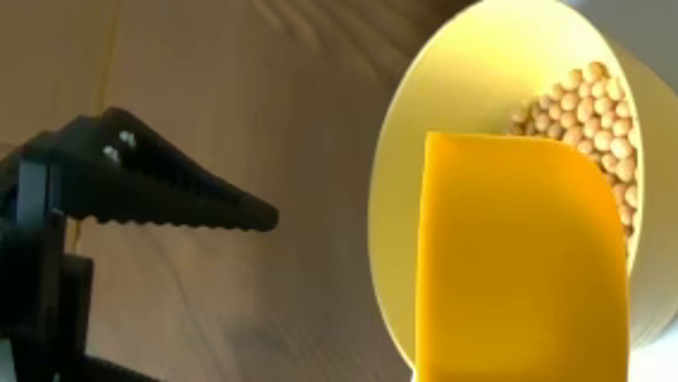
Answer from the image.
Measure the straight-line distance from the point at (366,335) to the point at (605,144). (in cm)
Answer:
About 21.8cm
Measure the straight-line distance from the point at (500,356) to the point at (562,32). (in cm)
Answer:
About 14.3cm
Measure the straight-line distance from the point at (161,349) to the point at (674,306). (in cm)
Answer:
About 57.3cm
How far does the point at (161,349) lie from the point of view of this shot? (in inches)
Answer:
About 27.8in
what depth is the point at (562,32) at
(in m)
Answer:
About 0.226m
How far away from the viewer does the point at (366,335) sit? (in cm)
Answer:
About 41.9cm
